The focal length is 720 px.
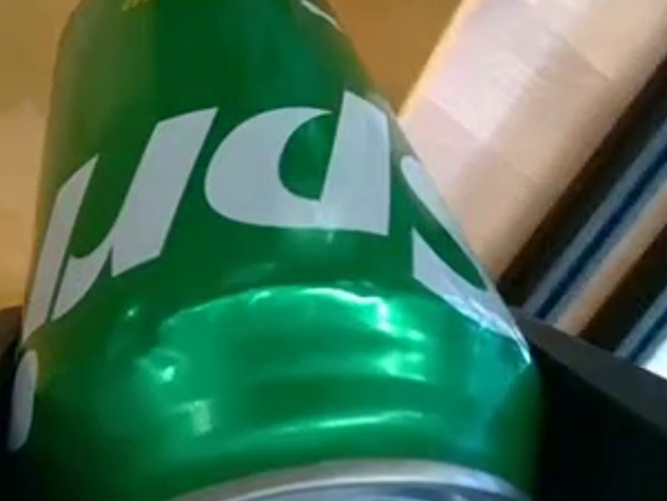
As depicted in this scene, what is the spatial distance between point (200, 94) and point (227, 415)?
46mm

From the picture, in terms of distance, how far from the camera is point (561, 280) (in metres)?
0.314

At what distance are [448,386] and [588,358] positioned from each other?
29mm

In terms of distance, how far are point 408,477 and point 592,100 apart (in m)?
0.259

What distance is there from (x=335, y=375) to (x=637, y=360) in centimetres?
30.7

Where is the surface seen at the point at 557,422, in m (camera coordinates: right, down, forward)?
(0.027, 0.021, 0.094)

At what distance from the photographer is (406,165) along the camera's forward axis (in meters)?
0.097

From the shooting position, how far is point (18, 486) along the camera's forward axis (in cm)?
7.5

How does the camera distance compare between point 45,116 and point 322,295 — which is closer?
point 322,295

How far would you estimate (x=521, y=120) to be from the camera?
0.950 feet

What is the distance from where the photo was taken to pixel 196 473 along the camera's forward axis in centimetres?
6.6

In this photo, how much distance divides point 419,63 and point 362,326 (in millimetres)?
129

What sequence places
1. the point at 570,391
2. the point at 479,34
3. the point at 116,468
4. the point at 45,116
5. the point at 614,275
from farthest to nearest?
the point at 614,275, the point at 479,34, the point at 45,116, the point at 570,391, the point at 116,468

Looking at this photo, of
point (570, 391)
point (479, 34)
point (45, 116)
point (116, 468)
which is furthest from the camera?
point (479, 34)

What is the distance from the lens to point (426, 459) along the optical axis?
0.237ft

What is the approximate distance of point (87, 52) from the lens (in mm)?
115

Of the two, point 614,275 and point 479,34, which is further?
point 614,275

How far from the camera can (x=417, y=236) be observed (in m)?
0.084

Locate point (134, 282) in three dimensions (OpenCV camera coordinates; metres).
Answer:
(-0.021, 0.003, 0.073)

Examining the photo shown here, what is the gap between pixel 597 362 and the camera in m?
0.095

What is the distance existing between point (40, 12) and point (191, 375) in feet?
0.589

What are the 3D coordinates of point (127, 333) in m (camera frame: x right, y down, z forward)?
(-0.021, 0.008, 0.069)
